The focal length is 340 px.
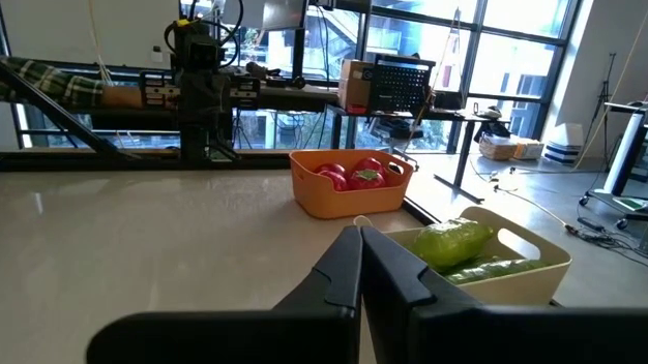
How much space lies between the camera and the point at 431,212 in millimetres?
567

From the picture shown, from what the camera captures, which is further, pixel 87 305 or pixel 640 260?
pixel 640 260

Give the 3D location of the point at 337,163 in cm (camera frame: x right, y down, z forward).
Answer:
(2.9, -3.7, 68.2)

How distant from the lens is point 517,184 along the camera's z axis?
12.437 feet

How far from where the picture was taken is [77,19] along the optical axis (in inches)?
97.60

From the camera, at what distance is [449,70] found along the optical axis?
4.13 m

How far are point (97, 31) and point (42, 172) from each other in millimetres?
2457

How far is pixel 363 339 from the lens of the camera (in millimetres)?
311

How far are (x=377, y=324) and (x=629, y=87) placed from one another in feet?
20.98

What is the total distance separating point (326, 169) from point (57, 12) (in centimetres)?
290.3

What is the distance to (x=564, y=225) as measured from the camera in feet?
9.13

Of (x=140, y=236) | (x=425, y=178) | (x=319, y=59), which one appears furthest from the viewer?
(x=425, y=178)

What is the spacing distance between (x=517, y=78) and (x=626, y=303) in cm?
352.6

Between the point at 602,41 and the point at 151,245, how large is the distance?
590.6 cm

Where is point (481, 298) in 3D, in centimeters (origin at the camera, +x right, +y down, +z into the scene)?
(13.6, 10.0, 28.3)

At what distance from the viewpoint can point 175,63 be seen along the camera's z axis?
597 mm

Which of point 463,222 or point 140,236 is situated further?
point 140,236

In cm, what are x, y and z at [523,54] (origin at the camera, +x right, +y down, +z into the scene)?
(265.6, -170.4, 436.4)

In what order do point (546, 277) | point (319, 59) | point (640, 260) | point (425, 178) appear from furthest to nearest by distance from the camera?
point (425, 178) → point (319, 59) → point (640, 260) → point (546, 277)

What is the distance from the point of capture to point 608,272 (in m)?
2.10

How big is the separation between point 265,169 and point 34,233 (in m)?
0.42

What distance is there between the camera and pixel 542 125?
4.89 m

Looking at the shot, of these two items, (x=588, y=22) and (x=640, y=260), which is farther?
(x=588, y=22)
